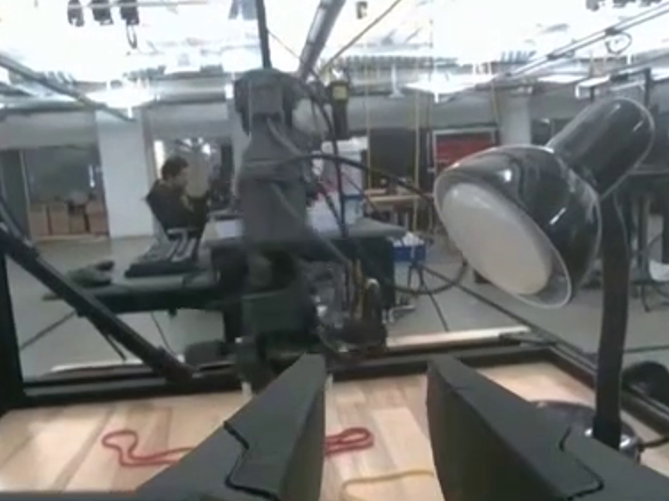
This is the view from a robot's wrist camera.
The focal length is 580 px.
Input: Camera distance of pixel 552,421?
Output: 7.7cm
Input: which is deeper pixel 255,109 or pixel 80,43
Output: pixel 80,43
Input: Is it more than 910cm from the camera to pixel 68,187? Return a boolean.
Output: false
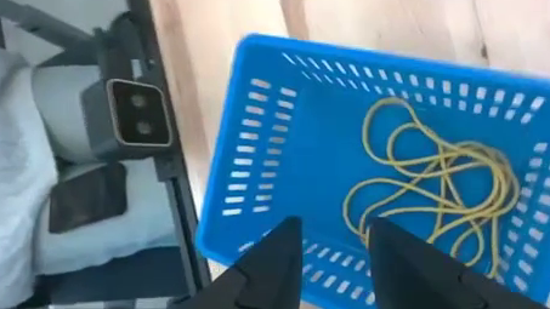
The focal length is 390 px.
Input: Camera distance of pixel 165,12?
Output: 28.9cm
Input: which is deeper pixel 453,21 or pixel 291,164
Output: pixel 291,164
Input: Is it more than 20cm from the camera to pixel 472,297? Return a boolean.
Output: false
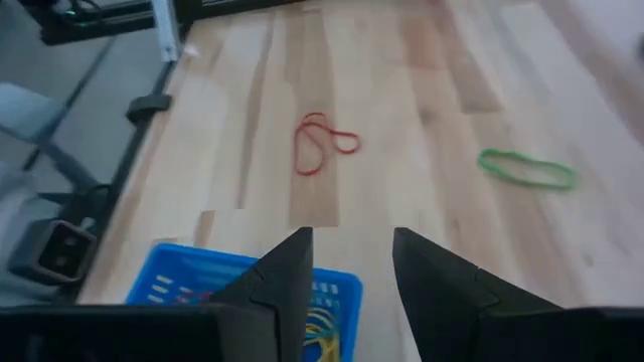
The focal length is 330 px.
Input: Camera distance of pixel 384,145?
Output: 32.5cm
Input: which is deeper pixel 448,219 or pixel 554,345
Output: pixel 448,219
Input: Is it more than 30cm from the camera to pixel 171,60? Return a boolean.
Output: true
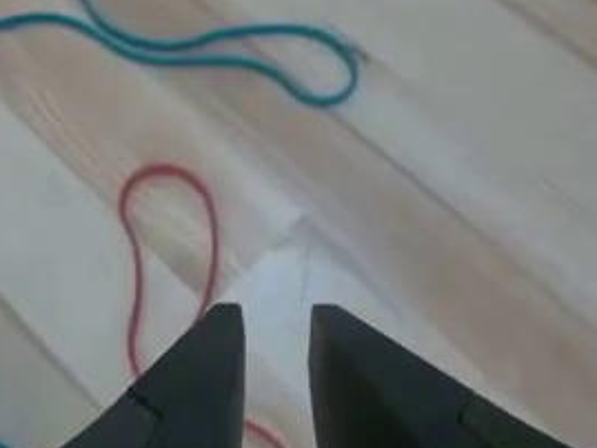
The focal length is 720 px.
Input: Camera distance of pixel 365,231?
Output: 23.8cm
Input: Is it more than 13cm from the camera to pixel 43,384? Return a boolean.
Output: true
